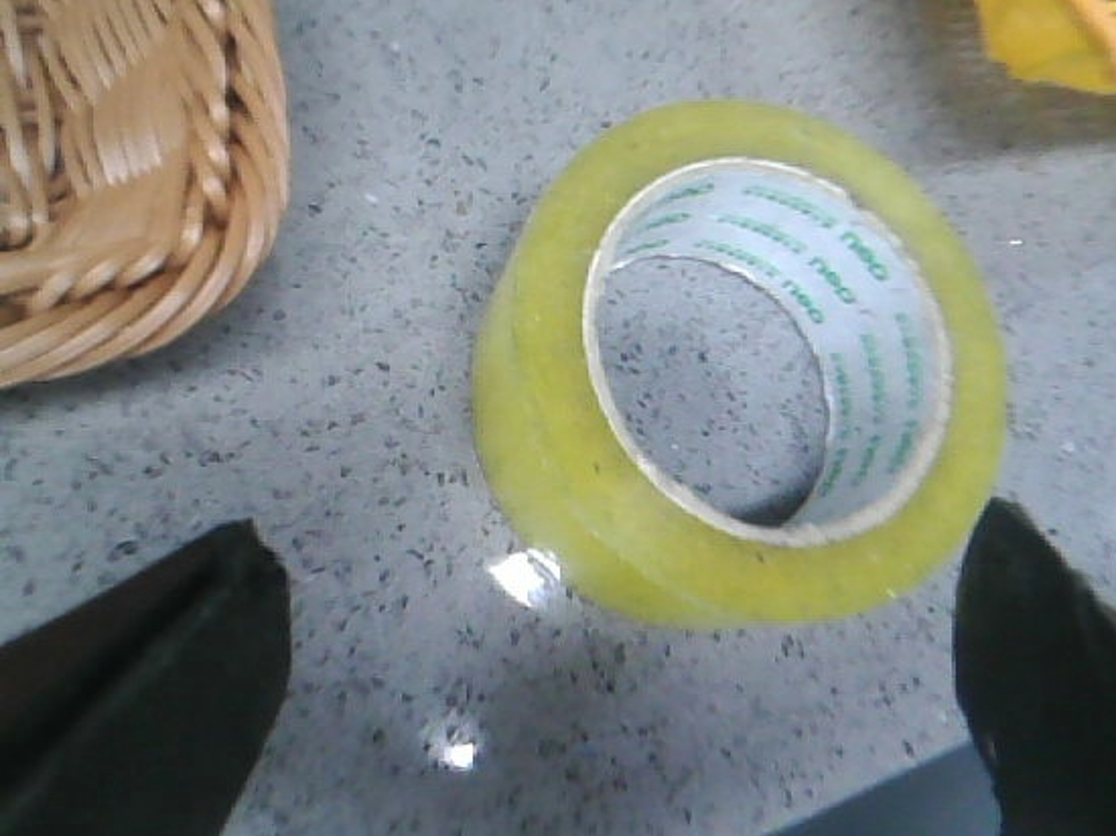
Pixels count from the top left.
> Toward the yellow basket at pixel (x=1102, y=19), does the yellow tape roll need to move up or down in the image?
(a) down (b) up
b
> Relative position in the image: is the yellow tape roll right or left of the brown wicker basket at pixel (x=143, y=80)?
(a) right (b) left
a
> Which way must the yellow tape roll move to reach the yellow basket at pixel (x=1102, y=19), left or right?
(a) left (b) right
b
> Looking at the gripper camera image, is the yellow tape roll narrower than 0.2 m?
(a) Yes (b) No
a
